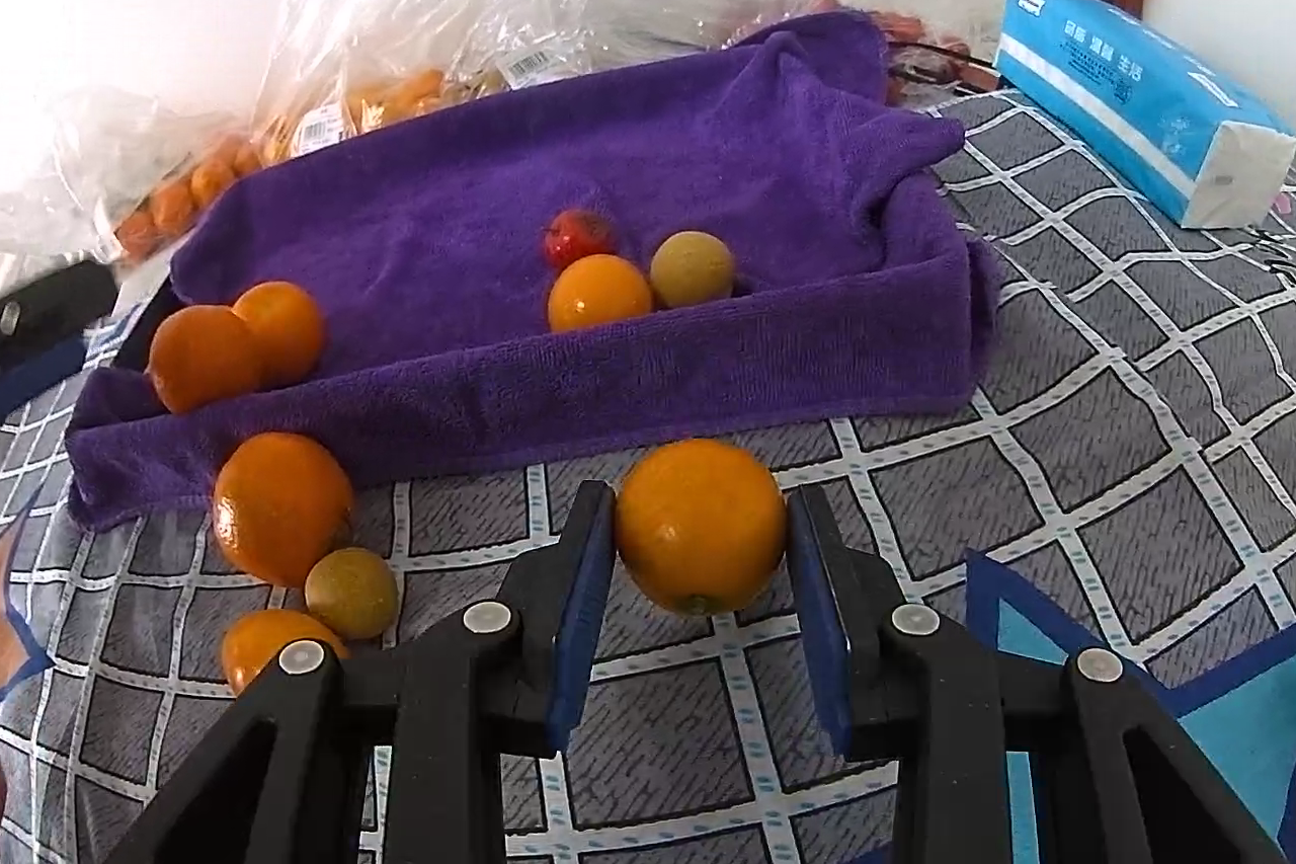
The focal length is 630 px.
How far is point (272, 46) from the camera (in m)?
0.33
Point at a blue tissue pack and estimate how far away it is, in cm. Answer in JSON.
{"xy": [1182, 130], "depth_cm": 18.6}
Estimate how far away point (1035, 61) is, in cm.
26.6
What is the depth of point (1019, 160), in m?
0.25
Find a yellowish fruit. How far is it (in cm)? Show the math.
Location: (692, 267)
Edges: (650, 277), (733, 258)
Span in pixels = sqrt((733 - 650)^2 + (277 - 258)^2) = 85 px
Physical span: about 2.5 cm
Depth = focal length * physical span / span in pixels = 630 * 2.5 / 85 = 18.5 cm
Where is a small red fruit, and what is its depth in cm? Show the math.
Location: (574, 235)
Edges: (542, 246), (610, 225)
Span in pixels = sqrt((610 - 542)^2 + (246 - 225)^2) = 71 px
Physical span: about 2.5 cm
Depth = focal length * physical span / span in pixels = 630 * 2.5 / 71 = 22.2 cm
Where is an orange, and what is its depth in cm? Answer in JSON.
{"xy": [698, 509], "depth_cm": 10.6}
